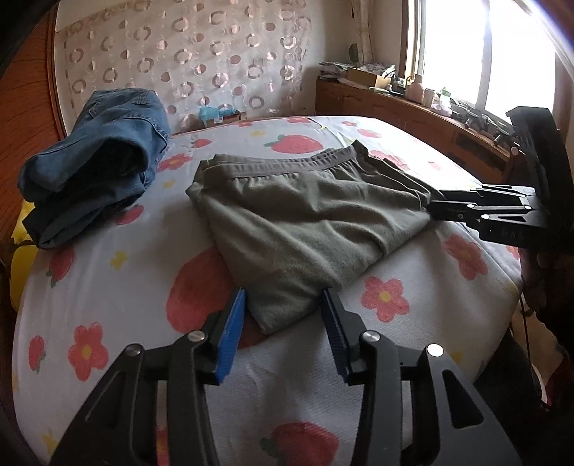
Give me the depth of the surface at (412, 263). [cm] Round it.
15 cm
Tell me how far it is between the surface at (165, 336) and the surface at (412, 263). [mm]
176 mm
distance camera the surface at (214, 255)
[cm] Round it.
15 cm
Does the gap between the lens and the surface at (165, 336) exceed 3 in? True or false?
True
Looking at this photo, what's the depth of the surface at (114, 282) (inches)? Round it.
5 in
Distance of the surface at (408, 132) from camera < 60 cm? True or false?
False
